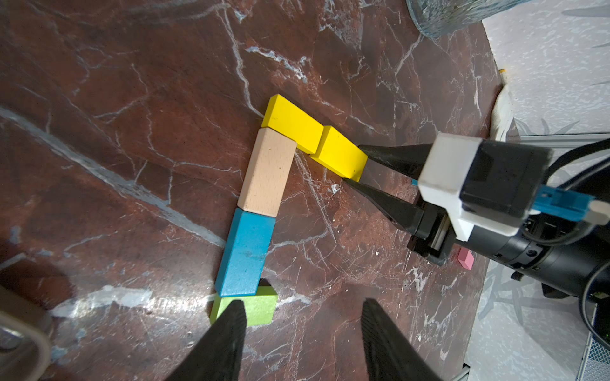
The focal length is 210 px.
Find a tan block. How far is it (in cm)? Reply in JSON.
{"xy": [267, 171], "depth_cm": 16.0}
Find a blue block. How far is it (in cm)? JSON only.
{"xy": [245, 254], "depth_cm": 15.9}
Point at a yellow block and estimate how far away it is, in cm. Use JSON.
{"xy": [292, 124], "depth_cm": 17.0}
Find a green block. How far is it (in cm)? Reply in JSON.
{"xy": [256, 305], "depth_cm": 17.3}
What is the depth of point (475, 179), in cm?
10.2
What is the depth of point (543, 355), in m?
0.61
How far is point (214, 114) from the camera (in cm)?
14.7
